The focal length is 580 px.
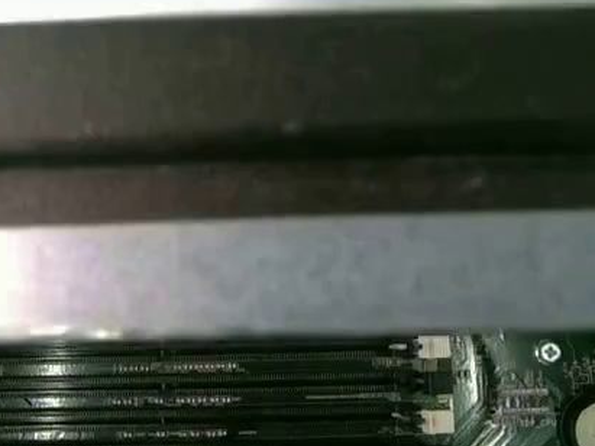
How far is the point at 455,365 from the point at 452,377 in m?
0.018

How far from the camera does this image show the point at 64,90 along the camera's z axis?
32 mm

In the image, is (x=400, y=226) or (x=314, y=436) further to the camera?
(x=314, y=436)

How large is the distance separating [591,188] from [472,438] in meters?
0.163

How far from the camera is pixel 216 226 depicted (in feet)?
0.103

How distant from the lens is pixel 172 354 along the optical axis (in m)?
0.175

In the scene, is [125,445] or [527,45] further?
[125,445]

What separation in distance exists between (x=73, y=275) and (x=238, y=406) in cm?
15.1

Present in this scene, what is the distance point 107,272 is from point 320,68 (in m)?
0.016

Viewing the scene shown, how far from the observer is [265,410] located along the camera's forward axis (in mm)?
172

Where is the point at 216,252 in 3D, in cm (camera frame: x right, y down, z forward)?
(-0.4, 0.2, 3.1)

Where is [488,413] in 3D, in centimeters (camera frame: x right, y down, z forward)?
(5.9, 5.9, 17.8)

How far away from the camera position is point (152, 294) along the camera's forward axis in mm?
31

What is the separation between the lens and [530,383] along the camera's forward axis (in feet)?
0.591

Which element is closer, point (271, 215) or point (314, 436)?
point (271, 215)

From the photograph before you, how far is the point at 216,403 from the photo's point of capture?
0.565 ft

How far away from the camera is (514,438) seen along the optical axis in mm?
177

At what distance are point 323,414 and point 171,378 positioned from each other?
1.90 inches

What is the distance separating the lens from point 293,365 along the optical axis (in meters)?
0.175

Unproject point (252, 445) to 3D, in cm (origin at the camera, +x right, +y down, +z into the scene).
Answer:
(-1.4, 6.8, 17.0)
